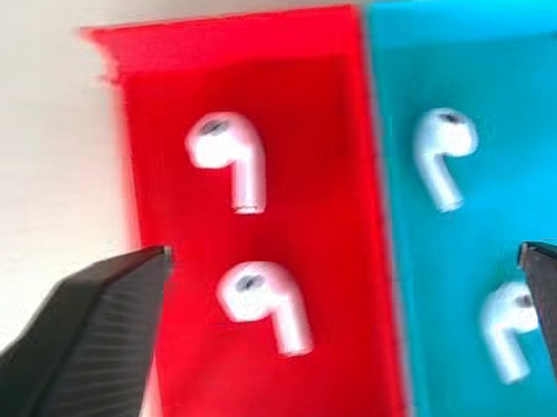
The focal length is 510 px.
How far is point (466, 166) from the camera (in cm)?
19.7
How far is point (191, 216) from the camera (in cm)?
19.3
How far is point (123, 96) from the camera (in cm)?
19.4
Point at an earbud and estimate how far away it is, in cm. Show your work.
Location: (223, 138)
Opposite edges: (201, 120), (264, 191)
Span in the image = √((264 - 201)² + (191 - 120)²) = 95 px
True span ≈ 3.5 cm
Distance = focal length × true span / span in the image = 510 × 3.5 / 95 = 18.8 cm
